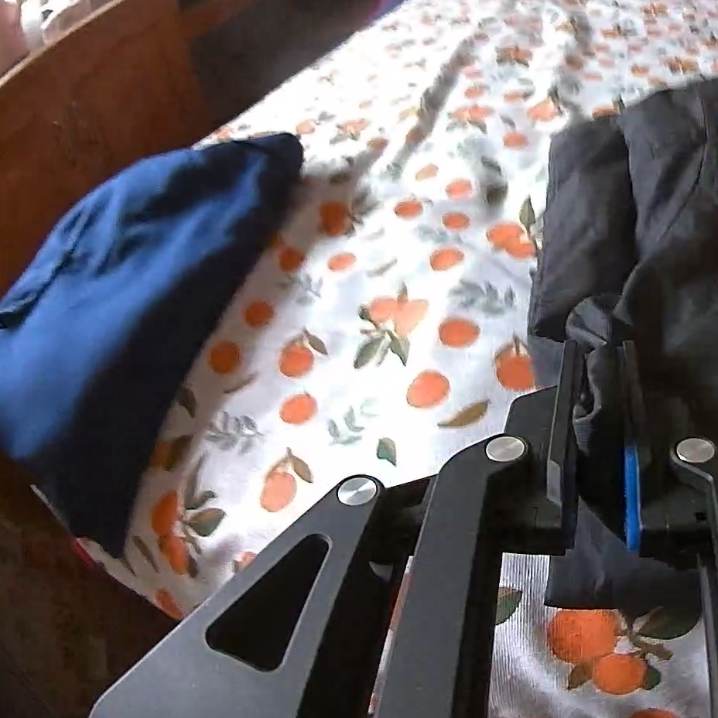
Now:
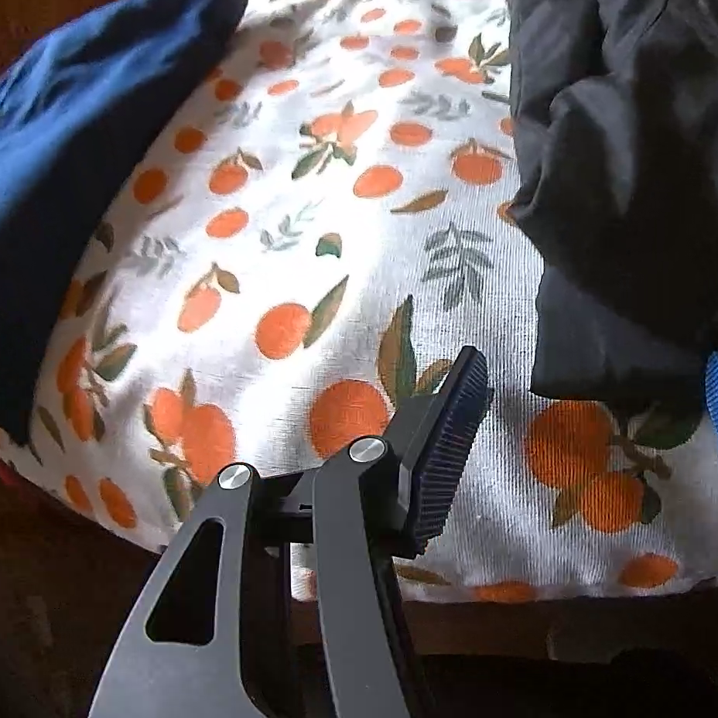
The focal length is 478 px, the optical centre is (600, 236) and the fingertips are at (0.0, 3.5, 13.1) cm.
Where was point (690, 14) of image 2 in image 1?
out of view
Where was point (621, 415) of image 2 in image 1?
[628, 616]
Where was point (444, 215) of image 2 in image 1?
[486, 427]
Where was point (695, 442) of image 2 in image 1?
[692, 635]
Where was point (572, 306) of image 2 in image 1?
[577, 531]
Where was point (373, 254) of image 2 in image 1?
[423, 466]
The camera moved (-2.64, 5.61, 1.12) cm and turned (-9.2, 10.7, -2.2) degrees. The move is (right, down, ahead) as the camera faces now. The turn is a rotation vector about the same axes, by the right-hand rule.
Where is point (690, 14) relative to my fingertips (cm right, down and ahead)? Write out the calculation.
In image 1: out of view, so can't triangulate
Depth ≈ 19.0 cm
Right of the camera ≈ 3.9 cm
Down from the camera ≈ -9.7 cm
Offset = (right, down, depth) - fingertips = (3.9, -9.7, 19.0) - (0.0, 3.5, 13.1) = (3.9, -13.2, 5.9) cm
Between the fingers? no
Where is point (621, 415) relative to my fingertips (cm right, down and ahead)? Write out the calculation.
In image 1: (628, 616)
Lens distortion: large, but it mostly cancels out here
Without the rotation = (628, 616) rotated by (9.2, -10.7, 2.2) degrees = (528, 506)
Disparity in x = 528 - 621 = -93 px
Pixels from centre = 528 - 600 = -72 px
Depth = (focal length × move right - pixels from centre × move ahead) / disparity = (478 × (-2.64) - (-72) × 1.12) / (-93) = (-1261.92 - (-80.64)) / (-93) = -1181.28 / (-93) = 12.7 cm
Right of the camera ≈ 0.6 cm
Down from the camera ≈ 5.0 cm
Offset = (right, down, depth) - fingertips = (0.6, 5.0, 12.7) - (0.0, 3.5, 13.1) = (0.6, 1.5, -0.4) cm
Between the fingers? maybe
